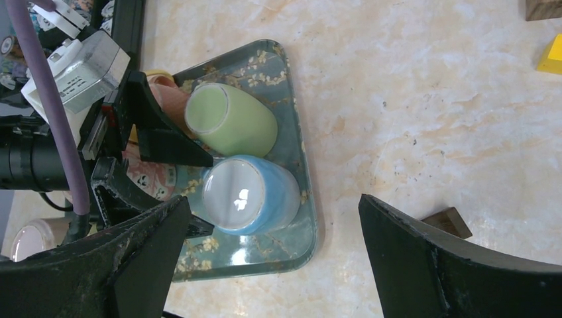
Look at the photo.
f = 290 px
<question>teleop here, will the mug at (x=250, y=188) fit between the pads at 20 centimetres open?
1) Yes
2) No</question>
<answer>1</answer>
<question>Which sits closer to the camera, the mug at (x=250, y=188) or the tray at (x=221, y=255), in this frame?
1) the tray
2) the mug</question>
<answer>2</answer>
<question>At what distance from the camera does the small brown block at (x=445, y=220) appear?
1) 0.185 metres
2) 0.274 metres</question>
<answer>2</answer>
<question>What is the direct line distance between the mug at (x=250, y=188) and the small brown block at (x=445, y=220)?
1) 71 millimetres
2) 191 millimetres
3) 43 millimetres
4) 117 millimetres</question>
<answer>2</answer>
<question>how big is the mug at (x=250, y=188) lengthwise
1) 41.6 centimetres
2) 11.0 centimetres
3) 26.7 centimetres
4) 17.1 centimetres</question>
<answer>2</answer>
